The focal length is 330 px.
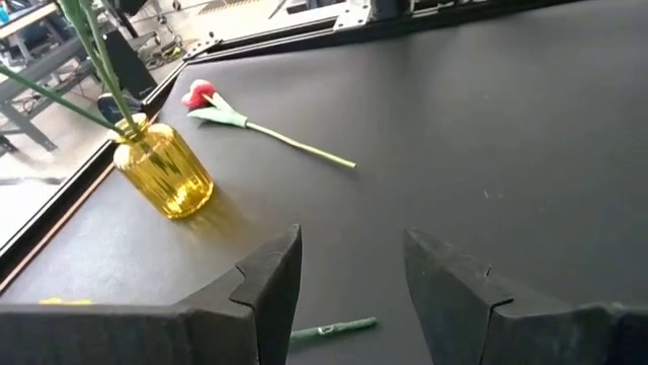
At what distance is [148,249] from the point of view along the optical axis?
1.013ft

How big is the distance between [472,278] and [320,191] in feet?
0.754

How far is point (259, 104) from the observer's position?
0.432 m

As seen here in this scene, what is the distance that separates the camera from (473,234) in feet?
0.739

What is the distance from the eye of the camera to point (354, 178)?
0.961 ft

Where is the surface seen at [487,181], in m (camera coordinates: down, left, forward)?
(-0.003, -0.123, 0.250)

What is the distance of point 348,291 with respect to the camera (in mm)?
224

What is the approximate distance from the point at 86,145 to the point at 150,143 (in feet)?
9.953

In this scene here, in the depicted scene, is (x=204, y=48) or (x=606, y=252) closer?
(x=606, y=252)

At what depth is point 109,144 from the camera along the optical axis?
46.0 centimetres

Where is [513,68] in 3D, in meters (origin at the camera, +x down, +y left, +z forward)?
(-0.120, -0.192, 0.334)

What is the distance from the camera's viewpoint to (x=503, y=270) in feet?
0.667

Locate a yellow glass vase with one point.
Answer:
(163, 172)

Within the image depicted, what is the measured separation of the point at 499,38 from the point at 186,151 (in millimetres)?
368

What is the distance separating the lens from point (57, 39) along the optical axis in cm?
309.9

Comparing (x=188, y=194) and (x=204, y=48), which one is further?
(x=204, y=48)

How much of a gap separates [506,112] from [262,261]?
293 millimetres
